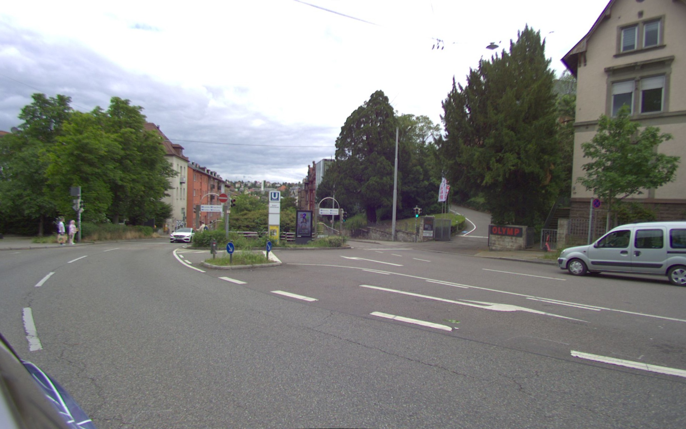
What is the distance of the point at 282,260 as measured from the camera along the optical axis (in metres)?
15.5

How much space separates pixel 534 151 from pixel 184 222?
57.7 metres

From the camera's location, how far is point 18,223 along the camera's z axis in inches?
1523

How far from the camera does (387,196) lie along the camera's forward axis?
4880 cm

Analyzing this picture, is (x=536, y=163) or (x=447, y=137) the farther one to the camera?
(x=447, y=137)

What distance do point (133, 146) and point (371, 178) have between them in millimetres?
27848

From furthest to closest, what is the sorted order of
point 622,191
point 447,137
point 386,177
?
1. point 386,177
2. point 447,137
3. point 622,191

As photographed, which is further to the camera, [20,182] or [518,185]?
[20,182]

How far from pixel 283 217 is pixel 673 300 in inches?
963

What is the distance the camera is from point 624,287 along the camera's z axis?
9.14m

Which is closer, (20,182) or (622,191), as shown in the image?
(622,191)

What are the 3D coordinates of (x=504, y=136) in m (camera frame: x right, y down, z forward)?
(9.41, -4.23, 20.13)

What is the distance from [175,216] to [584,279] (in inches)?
2253

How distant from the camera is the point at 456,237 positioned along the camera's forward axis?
1382 inches

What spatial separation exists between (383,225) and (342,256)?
35.9m

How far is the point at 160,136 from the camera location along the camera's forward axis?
113 feet

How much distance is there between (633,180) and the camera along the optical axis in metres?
14.4

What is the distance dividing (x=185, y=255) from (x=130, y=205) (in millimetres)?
27156

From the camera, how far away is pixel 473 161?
871 inches

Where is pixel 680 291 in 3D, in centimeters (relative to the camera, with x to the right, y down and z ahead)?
(818, 180, 850)

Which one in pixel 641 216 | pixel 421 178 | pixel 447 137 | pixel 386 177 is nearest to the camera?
pixel 641 216

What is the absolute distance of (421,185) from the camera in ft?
178

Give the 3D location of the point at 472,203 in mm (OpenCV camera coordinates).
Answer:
(21473, -1500, 56712)
